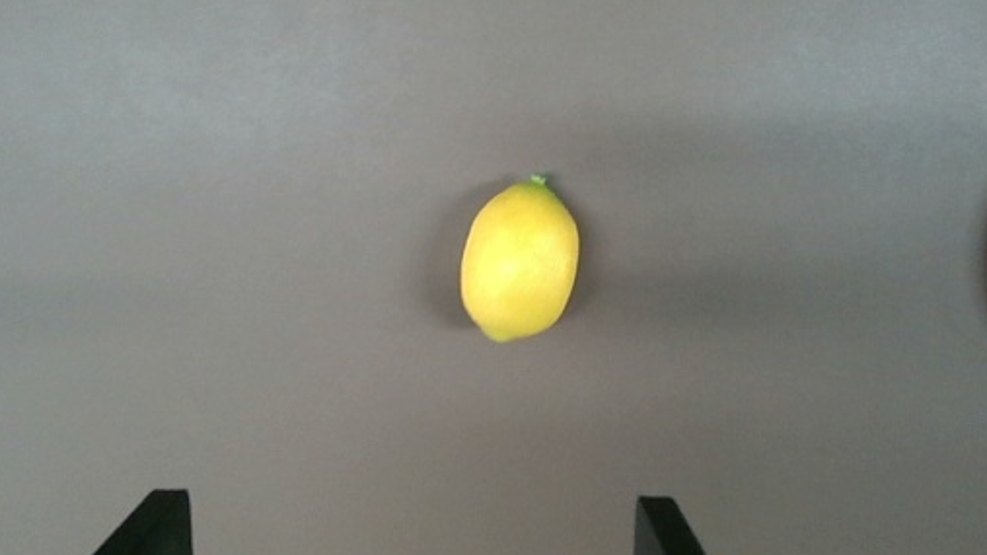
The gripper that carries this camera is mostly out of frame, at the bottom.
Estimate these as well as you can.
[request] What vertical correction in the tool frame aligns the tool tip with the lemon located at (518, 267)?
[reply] 1.2 in up.
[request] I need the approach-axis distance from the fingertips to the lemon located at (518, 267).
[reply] ~9.4 in.
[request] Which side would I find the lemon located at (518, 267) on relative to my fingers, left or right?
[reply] Right.
